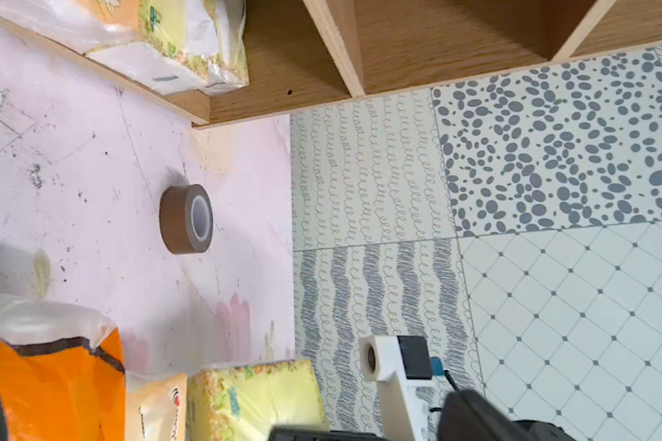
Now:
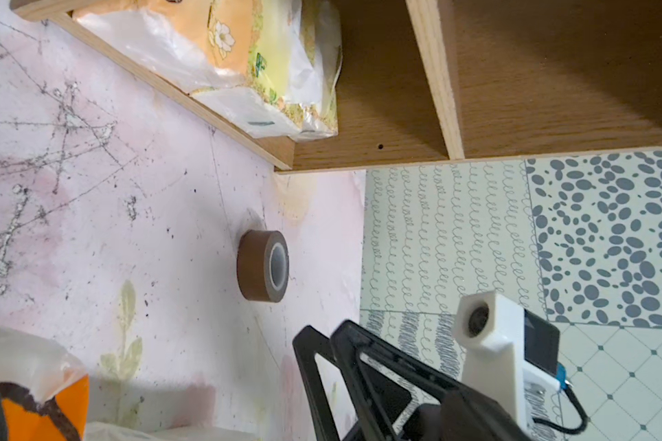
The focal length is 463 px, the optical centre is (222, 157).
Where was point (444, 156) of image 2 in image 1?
[347, 94]
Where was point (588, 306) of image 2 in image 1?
[489, 219]
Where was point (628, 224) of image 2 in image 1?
[519, 142]
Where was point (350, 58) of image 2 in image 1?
[254, 6]
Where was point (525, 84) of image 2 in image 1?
[414, 20]
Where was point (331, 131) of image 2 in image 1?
[242, 82]
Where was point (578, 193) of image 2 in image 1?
[477, 119]
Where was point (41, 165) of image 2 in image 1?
out of view
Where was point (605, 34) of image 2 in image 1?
out of view
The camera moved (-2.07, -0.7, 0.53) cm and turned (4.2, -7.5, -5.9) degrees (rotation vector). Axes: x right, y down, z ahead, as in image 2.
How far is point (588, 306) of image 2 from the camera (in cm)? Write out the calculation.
Match in image 1: (489, 219)
Lens distortion: small, but non-square pixels can throw off triangulation
Depth by eye ≈ 67.4 cm
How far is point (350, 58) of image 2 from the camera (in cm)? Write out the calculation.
Match in image 1: (254, 6)
Lens distortion: small, but non-square pixels can throw off triangulation
Depth by eye ≈ 45.9 cm
